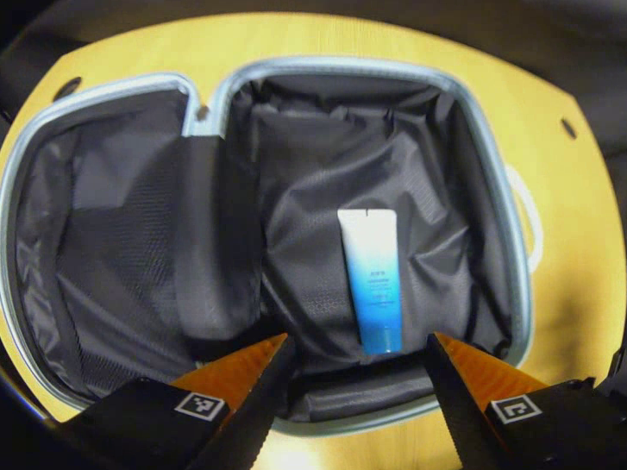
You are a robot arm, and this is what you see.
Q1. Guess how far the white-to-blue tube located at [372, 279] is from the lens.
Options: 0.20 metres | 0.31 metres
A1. 0.20 metres

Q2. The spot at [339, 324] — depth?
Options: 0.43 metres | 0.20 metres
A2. 0.20 metres

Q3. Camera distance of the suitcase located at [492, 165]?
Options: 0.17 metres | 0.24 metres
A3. 0.17 metres

